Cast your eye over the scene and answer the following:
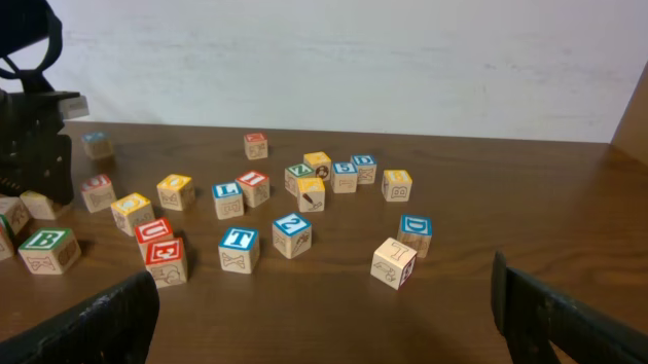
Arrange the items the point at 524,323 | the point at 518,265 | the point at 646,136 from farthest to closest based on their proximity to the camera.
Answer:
the point at 646,136
the point at 518,265
the point at 524,323

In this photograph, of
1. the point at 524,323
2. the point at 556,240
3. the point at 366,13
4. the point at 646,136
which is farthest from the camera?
the point at 646,136

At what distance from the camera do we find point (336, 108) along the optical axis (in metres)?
0.604

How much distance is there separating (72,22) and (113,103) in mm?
135

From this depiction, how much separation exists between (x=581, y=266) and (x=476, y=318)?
15.6 cm

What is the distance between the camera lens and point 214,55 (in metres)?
0.554

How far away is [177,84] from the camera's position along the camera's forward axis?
0.577 meters

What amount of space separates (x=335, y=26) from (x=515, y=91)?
34.2 cm

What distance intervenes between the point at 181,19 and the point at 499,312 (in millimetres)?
592

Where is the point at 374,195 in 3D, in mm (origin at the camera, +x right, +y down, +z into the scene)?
(68, 18, 447)

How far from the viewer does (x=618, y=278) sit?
342 millimetres

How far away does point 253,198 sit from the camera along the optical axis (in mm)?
402

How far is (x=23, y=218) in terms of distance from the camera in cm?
35.5

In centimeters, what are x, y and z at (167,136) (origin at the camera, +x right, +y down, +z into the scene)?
(-27.1, -7.9, 57.2)

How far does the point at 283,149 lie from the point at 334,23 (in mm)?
219

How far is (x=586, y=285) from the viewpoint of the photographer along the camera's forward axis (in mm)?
331

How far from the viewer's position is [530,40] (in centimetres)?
55.4

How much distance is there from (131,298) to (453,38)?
1.963 feet

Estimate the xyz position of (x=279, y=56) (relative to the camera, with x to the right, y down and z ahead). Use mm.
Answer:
(-75, -211, 557)

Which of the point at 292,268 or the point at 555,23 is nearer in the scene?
the point at 292,268

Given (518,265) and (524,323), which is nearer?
(524,323)

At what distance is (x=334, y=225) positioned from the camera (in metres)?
0.389

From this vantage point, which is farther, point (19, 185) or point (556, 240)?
point (556, 240)
